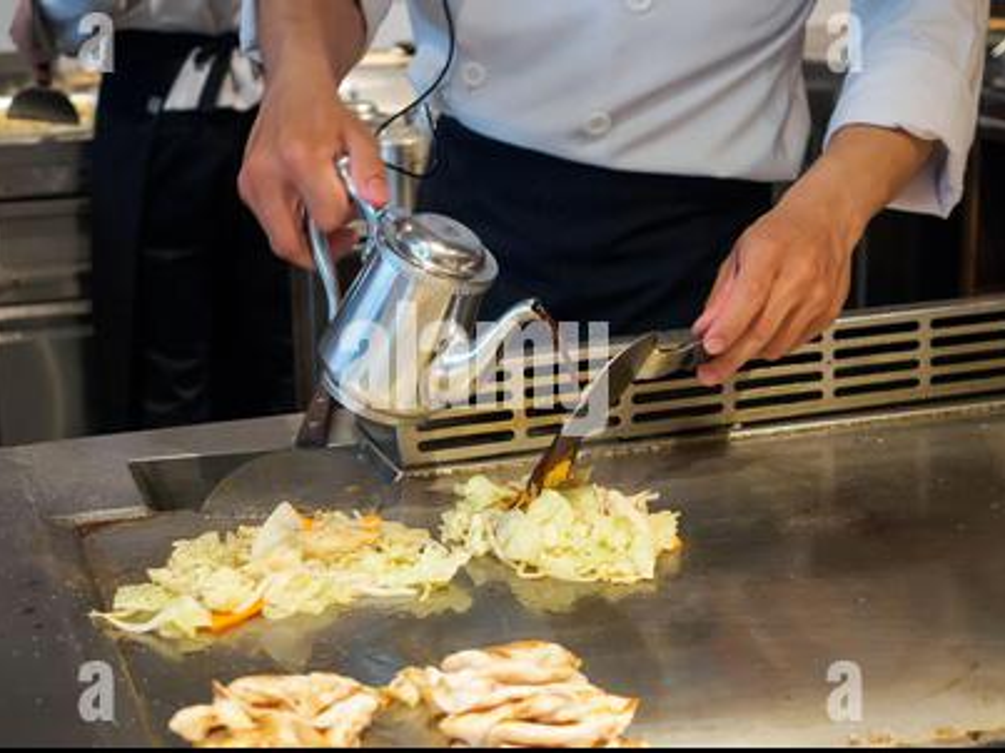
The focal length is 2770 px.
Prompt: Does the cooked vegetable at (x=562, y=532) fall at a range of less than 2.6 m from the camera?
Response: Yes.

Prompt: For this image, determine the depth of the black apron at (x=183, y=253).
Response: 3.31 m.

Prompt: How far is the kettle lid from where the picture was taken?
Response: 1.77 m.

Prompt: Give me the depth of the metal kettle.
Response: 1.78 m.

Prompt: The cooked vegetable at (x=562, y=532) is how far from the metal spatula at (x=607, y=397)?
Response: 0.12 m.

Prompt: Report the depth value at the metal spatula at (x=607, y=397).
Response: 1.91 m.

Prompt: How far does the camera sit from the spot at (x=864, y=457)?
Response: 2.01 m.

